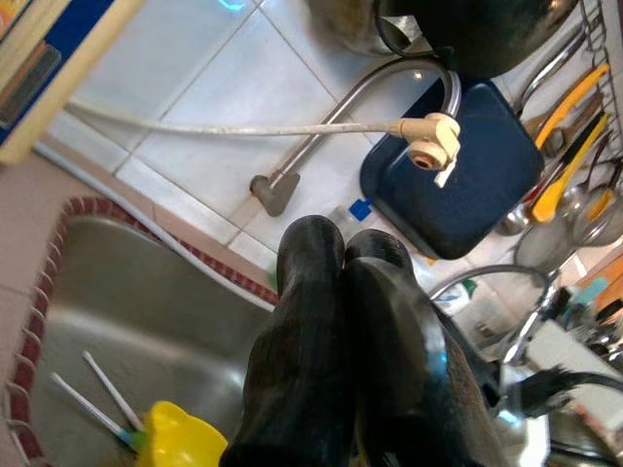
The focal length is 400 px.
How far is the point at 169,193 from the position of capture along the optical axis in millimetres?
526

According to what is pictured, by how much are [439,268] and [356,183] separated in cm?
31.3

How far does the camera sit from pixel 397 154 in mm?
600

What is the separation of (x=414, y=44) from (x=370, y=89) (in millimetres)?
104

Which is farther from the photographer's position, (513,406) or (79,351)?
(79,351)

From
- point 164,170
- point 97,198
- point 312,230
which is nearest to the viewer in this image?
point 312,230

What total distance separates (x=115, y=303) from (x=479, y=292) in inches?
30.53

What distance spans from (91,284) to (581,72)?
0.91m

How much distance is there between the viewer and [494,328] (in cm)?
102.8

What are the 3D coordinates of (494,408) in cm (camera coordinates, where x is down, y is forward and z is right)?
(9.6, 21.2, 10.0)

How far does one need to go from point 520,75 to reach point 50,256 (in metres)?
0.75

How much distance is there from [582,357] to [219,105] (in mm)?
865

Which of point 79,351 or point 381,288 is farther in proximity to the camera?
point 79,351

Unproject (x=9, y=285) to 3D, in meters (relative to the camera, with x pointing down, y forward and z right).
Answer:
(0.033, 0.246, -0.192)

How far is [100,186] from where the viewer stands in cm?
41.8

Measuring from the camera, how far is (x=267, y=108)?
20.66 inches

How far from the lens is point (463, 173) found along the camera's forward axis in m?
0.63

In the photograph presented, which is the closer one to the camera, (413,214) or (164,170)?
(164,170)

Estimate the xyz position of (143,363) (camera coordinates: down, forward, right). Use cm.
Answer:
(16.7, 49.8, -21.6)

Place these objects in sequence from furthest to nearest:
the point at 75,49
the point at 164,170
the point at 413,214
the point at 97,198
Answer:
the point at 413,214 > the point at 164,170 > the point at 97,198 > the point at 75,49

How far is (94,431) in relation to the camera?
38.6 centimetres

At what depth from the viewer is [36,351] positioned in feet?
0.74

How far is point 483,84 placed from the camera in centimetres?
60.5
